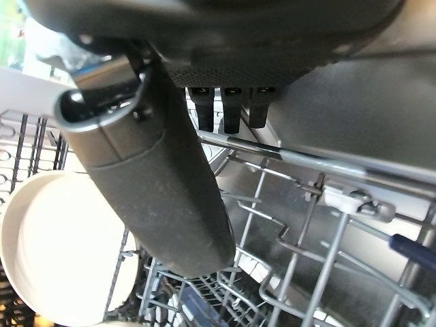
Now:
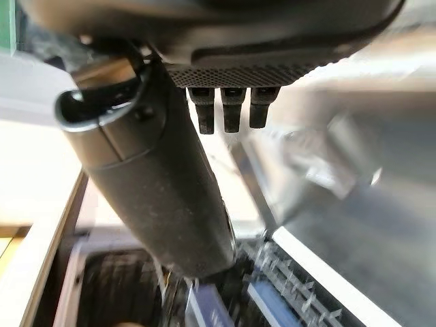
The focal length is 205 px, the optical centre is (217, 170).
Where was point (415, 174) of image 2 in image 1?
[290, 137]
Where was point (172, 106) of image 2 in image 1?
on the gripper
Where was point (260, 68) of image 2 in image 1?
on the gripper
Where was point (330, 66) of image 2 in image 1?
hidden
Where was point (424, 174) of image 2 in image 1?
[296, 135]
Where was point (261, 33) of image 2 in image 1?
on the gripper
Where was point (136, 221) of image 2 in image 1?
on the gripper
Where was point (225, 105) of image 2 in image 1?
on the gripper
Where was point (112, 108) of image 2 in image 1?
on the gripper
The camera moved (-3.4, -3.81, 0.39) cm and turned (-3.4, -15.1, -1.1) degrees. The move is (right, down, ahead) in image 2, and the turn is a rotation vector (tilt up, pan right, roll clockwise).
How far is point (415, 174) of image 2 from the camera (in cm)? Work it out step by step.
In image 1: (290, 137)
Lens distortion: small
Corrected for the turn = (290, 137) rotated by (3.4, 15.1, 1.1) degrees = (361, 121)
Parallax in x = 361 - 415 = -54 px
Pixels from centre = 361 - 217 = 144 px
Depth = (focal length * move right - pixels from centre * move ahead) / parallax = (205 * (-3.4) - 144 * 0.39) / (-54) = (-697 - 56.16) / (-54) = -753.16 / (-54) = 13.9 cm
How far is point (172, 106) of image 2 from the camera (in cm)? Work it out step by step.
In image 1: it moves with the camera, so can't triangulate
Depth: about 5.5 cm
